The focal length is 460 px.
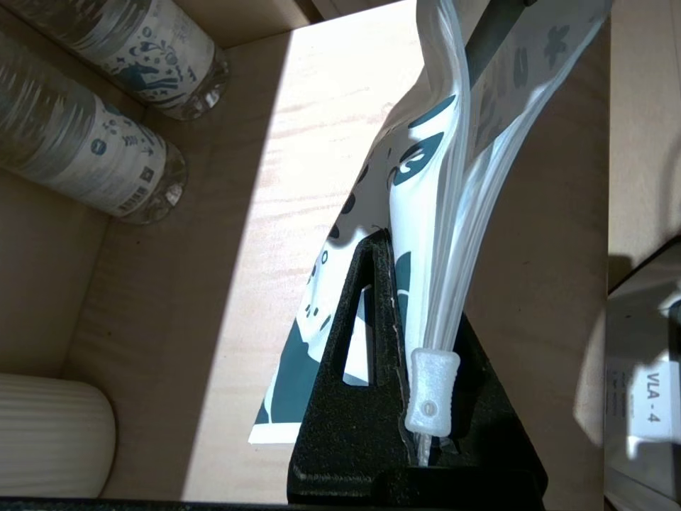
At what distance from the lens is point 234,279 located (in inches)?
11.59

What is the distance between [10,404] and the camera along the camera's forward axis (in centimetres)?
25.4

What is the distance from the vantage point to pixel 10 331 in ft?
1.048

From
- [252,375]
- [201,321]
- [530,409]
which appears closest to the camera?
[530,409]

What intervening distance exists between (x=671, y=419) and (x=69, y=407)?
0.646 m

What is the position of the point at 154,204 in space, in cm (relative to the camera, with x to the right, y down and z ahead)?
(-13.1, -3.6, 33.2)

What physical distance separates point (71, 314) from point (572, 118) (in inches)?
14.32

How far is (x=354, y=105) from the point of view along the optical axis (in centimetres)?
29.3

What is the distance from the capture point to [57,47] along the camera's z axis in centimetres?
30.8

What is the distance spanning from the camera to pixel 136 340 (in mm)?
320

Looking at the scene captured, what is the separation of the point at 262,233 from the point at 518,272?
0.158 meters

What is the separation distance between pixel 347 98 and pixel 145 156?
0.141 metres

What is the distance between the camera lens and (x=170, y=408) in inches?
11.24

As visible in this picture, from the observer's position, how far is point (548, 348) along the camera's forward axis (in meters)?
0.200

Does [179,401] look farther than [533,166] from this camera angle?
Yes

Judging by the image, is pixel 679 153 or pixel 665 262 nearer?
pixel 665 262

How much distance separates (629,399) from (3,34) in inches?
28.38

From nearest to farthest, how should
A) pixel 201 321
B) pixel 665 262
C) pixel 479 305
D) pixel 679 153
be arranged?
pixel 479 305
pixel 201 321
pixel 665 262
pixel 679 153

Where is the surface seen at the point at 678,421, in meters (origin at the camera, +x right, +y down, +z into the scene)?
(0.417, 0.204, 0.550)

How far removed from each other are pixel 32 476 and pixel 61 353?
11.7 cm

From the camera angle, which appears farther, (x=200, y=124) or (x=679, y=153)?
(x=679, y=153)

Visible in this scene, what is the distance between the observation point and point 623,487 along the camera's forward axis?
0.561 meters

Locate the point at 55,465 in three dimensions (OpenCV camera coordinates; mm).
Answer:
(-160, 118, 260)
